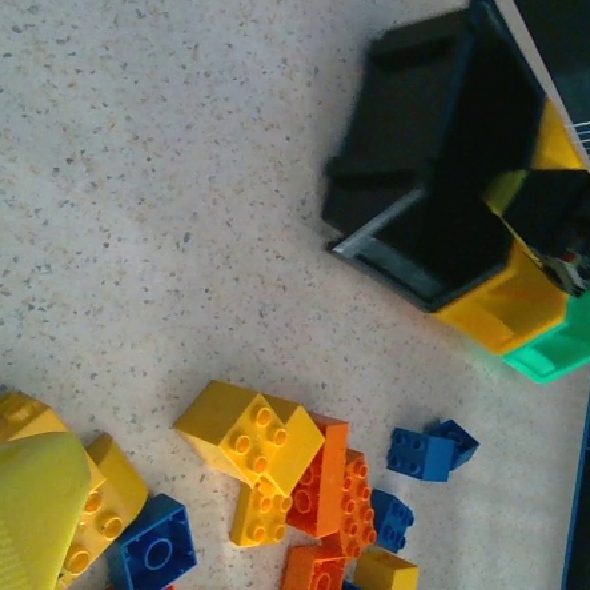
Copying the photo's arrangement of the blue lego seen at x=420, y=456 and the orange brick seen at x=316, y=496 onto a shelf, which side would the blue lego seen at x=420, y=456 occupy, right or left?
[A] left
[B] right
[B] right
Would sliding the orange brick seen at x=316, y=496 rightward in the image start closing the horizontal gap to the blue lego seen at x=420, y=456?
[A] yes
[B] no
[A] yes
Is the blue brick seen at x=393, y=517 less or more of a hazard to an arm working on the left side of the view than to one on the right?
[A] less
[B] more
[A] less
